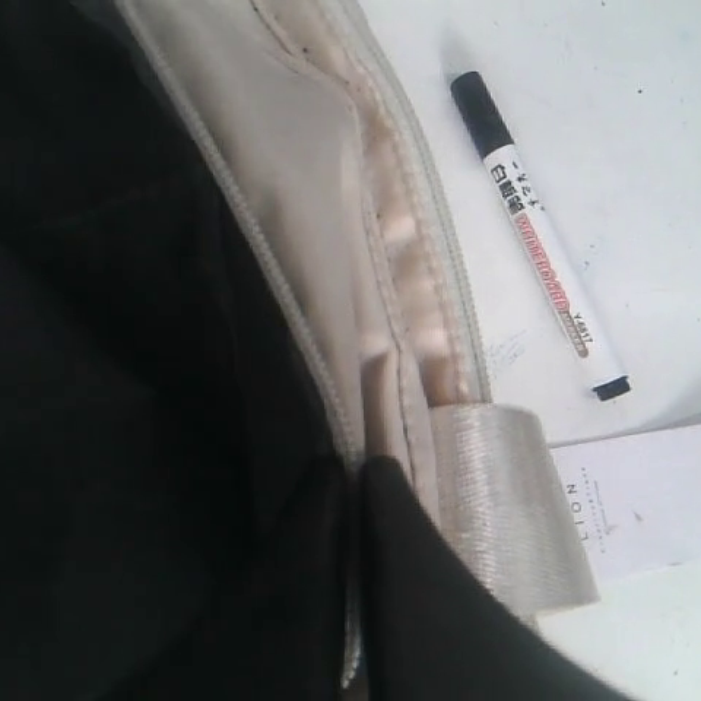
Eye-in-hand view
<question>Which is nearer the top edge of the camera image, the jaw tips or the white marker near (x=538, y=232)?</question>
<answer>the white marker near (x=538, y=232)</answer>
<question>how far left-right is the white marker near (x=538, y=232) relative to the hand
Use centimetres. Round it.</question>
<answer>right: 7</answer>
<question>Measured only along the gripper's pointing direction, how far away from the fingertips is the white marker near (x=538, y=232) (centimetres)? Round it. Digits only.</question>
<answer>16</answer>
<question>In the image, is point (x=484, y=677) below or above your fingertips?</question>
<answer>below</answer>
